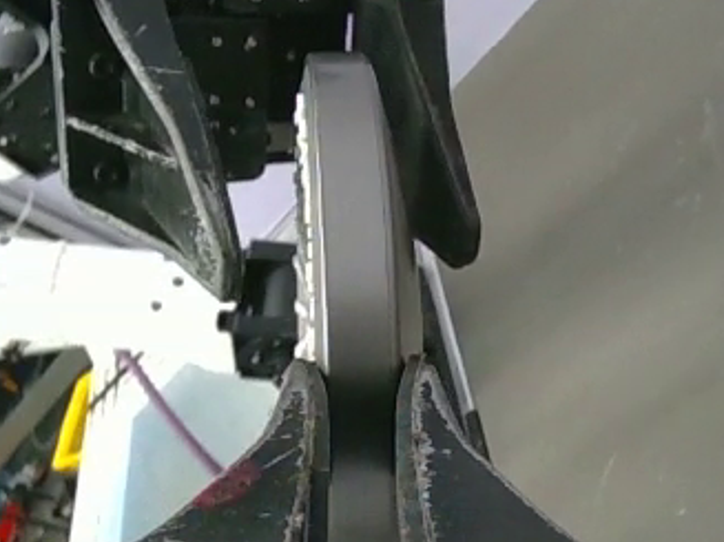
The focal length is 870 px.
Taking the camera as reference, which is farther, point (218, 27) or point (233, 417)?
point (233, 417)

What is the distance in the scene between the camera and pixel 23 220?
2.476ft

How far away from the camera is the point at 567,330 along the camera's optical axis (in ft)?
1.695

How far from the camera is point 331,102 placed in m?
0.156

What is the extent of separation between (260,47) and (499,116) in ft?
1.447

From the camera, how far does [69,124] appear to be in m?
0.241

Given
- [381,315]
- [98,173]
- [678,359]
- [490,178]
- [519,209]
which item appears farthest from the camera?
[490,178]

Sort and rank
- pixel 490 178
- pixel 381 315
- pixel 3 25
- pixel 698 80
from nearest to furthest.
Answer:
pixel 381 315
pixel 3 25
pixel 698 80
pixel 490 178

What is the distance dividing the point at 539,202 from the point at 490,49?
239mm

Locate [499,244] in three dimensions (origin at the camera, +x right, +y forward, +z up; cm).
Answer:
(9.6, 60.5, 1.9)

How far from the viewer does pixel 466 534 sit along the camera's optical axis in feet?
0.261

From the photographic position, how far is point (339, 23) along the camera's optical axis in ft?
0.872

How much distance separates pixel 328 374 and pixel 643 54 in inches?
19.59

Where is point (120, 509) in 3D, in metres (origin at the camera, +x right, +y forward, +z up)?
(-0.249, 0.907, -0.247)

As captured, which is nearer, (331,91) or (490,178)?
(331,91)

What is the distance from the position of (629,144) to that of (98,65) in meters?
0.387

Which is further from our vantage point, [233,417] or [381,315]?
[233,417]

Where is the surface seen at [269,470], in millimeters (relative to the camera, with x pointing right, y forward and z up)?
(-10, 98, -22)

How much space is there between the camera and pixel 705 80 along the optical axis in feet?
1.671

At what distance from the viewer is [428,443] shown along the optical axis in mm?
105

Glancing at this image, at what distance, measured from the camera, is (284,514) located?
85 mm

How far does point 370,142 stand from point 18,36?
0.242 metres

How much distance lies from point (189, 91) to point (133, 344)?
34.8 cm
